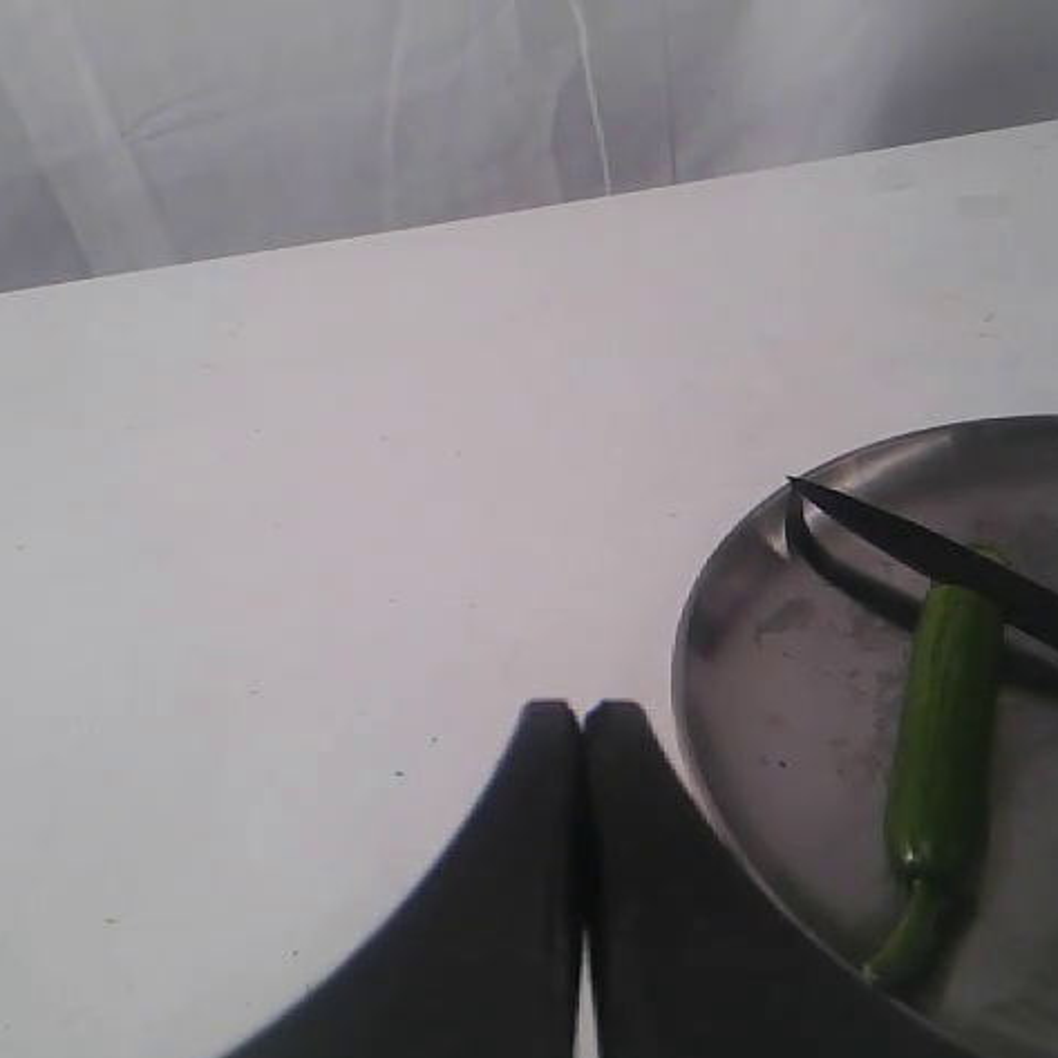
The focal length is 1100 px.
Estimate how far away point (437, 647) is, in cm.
35.9
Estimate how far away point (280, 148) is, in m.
0.687
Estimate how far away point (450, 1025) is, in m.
0.063
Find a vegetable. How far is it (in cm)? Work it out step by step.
Position in the image: (938, 810)
Endpoints: (892, 782), (987, 795)
Size in pixels = sqrt((987 - 892)**2 + (795 - 782)**2) = 96 px
Physical size ~ 2.4 cm
Distance from the camera = focal length * physical size / size in pixels = 1100 * 2.4 / 96 = 27.5 cm
